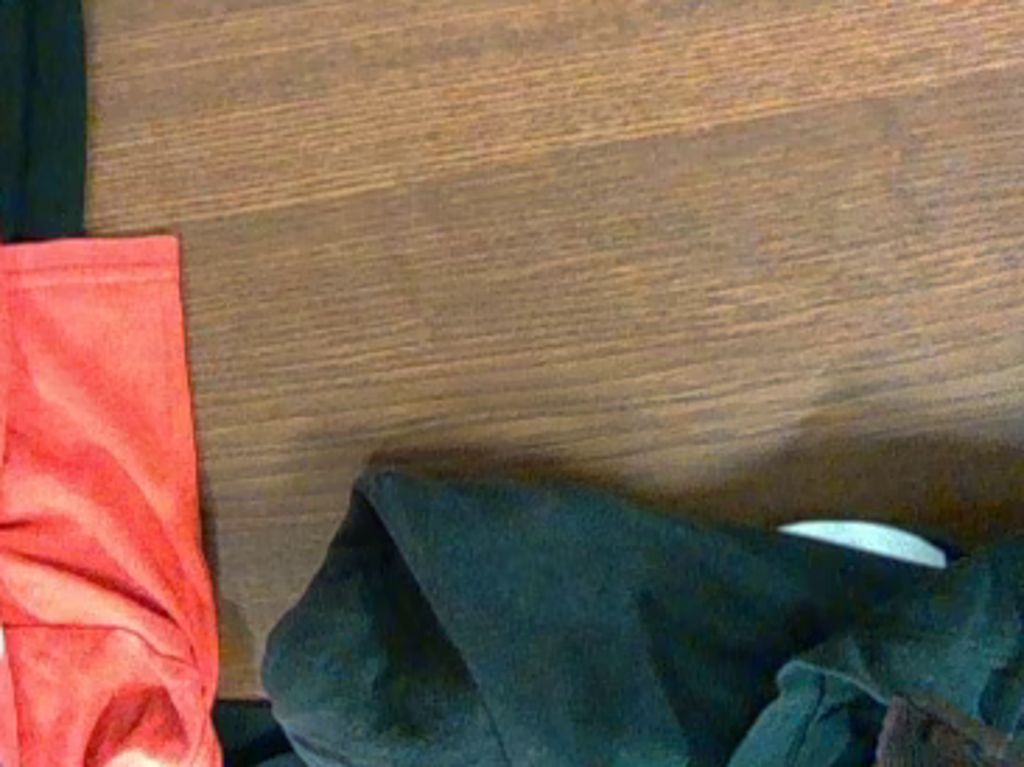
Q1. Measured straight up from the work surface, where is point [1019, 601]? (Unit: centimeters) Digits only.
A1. 4.6

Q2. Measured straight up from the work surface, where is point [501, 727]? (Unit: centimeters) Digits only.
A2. 5.7

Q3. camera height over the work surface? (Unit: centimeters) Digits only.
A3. 29.5

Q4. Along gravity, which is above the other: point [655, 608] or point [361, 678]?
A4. point [361, 678]

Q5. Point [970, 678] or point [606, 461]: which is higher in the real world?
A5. point [970, 678]

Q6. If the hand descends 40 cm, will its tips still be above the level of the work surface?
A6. No

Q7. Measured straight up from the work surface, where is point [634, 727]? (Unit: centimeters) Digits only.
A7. 4.7

